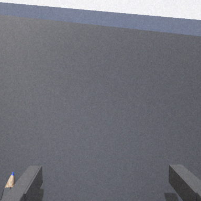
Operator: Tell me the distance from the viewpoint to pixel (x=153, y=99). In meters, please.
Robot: ~0.248 m.
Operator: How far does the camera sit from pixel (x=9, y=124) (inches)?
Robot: ~7.4 in.
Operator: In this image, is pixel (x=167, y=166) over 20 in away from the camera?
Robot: Nope.
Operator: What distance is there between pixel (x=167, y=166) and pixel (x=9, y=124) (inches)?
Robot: ~7.2 in.
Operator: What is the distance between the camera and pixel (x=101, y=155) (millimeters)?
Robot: ~168 mm.
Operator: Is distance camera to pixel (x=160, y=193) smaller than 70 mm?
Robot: Nope.
